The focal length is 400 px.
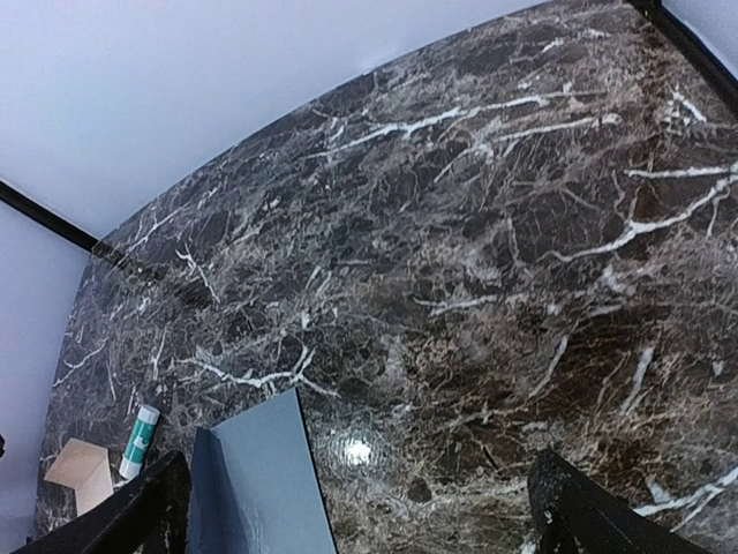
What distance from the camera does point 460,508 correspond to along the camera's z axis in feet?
0.662

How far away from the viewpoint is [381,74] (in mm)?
442

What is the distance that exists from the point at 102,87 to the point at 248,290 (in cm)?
43.5

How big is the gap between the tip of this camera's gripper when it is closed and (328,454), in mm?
189

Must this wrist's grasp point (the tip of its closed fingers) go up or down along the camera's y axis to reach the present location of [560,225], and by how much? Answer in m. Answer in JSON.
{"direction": "up", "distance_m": 0.088}

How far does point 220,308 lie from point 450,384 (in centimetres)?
26.5

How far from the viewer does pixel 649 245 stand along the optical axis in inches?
8.01

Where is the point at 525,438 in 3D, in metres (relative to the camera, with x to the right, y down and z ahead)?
(0.096, 0.092, 0.202)

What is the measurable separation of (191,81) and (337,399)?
0.488m

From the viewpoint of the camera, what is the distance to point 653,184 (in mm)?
215

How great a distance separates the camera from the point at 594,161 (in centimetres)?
24.8

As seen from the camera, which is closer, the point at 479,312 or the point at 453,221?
the point at 479,312

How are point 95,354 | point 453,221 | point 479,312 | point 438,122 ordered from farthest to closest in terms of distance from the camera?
point 95,354
point 438,122
point 453,221
point 479,312

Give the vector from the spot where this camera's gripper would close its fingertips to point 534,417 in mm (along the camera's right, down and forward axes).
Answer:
(101, 28, 111)

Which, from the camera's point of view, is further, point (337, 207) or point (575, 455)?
point (337, 207)

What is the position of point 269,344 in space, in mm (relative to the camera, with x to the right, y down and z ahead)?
(-79, 59, 343)

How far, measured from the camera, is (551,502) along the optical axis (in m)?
0.080

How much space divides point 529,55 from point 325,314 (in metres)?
0.319

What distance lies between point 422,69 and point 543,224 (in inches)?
10.02

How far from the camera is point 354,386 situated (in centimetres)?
27.9

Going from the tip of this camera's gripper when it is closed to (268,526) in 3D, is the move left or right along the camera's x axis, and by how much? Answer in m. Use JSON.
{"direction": "left", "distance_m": 0.070}

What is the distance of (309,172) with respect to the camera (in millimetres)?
423

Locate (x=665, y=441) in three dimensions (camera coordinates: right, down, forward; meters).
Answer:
(0.165, 0.088, 0.156)

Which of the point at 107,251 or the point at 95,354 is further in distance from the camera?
the point at 107,251

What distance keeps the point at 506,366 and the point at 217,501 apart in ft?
0.861

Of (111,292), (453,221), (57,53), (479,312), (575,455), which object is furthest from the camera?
(111,292)

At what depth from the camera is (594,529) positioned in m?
0.060
